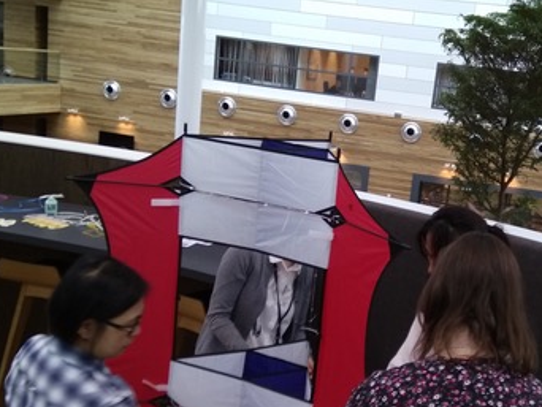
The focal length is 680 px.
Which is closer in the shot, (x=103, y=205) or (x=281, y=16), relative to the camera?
(x=103, y=205)

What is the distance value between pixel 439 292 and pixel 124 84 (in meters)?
14.9

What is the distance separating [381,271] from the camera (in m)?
1.49

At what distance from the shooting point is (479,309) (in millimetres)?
1046

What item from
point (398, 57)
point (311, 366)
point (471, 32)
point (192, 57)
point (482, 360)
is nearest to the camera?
point (482, 360)

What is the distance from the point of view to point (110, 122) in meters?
15.6

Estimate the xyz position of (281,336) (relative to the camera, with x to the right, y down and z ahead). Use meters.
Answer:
(0.03, 0.37, 1.91)

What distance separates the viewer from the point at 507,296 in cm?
106

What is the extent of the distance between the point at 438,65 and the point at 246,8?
166 inches

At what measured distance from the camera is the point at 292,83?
1455 cm

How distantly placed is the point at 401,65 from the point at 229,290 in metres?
12.5

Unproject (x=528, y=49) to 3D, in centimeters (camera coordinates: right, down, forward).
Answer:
(349, -209, 904)

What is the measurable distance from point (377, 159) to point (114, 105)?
231 inches

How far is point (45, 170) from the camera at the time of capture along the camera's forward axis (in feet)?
11.9

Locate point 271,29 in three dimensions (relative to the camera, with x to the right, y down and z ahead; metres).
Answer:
(0.05, -3.62, 14.60)

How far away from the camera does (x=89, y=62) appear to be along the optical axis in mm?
15614

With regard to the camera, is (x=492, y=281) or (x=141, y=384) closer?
(x=492, y=281)

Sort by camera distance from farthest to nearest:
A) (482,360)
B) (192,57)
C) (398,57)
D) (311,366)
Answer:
(398,57)
(192,57)
(311,366)
(482,360)

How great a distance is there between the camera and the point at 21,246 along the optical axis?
12.0ft

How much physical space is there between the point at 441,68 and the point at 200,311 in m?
11.9

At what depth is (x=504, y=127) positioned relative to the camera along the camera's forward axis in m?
9.36

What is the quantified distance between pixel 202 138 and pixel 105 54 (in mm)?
14515
